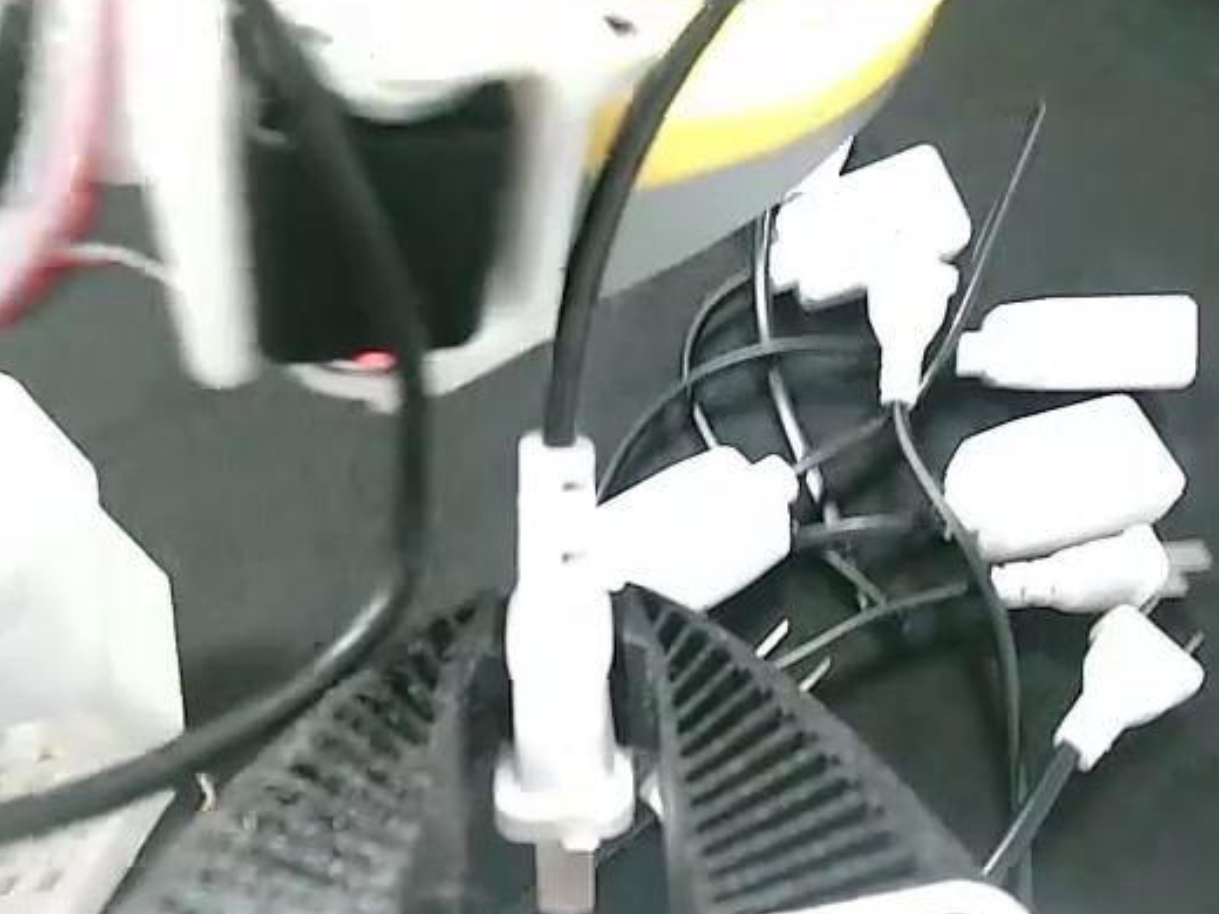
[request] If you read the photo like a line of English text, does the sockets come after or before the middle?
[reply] After.
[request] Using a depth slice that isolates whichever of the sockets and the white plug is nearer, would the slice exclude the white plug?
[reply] No.
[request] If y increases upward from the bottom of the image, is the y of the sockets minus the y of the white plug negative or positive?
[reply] Positive.
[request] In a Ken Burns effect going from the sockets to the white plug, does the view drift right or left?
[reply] Left.
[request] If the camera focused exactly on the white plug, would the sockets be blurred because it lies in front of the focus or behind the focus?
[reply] Behind the focus.
